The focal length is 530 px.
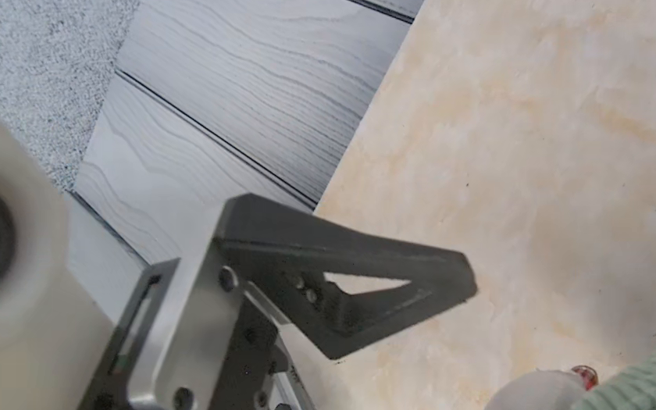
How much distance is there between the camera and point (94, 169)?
64.4 cm

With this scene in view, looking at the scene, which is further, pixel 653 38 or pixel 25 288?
pixel 653 38

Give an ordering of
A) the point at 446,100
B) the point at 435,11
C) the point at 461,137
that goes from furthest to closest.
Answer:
1. the point at 435,11
2. the point at 446,100
3. the point at 461,137

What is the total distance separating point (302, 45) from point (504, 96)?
0.26 m

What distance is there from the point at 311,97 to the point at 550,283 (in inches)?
15.16

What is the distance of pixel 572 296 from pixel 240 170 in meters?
0.44

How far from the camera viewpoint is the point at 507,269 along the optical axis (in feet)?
1.19

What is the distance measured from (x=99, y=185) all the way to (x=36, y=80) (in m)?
0.10

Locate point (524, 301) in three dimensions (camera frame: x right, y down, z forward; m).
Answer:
(0.135, 0.061, 0.340)

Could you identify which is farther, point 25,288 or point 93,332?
point 93,332

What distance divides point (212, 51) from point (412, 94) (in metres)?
0.21

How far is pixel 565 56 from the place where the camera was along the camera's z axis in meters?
0.39

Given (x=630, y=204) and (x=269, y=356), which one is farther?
(x=630, y=204)

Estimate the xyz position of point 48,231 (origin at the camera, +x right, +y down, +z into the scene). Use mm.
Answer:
(-52, 6, 116)

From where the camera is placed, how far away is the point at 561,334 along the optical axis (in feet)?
1.00

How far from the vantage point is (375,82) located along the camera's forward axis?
2.116 ft

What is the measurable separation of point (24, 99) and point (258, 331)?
517 mm

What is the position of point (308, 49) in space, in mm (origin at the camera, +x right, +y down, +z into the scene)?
(-12, -150, 623)

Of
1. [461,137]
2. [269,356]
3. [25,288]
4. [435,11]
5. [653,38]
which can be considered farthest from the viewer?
[435,11]

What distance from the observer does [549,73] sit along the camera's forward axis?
0.40 m

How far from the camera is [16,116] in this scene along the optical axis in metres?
0.61

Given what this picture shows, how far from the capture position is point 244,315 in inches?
6.63

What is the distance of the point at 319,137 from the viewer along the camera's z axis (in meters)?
0.66
